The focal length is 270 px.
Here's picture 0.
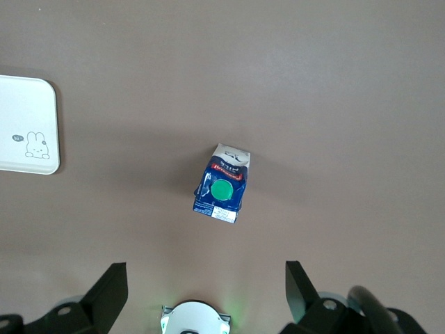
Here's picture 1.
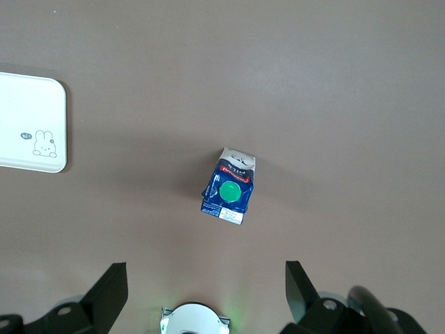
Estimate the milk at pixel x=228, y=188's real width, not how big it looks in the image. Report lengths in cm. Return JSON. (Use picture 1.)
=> {"answer_cm": 7.0}
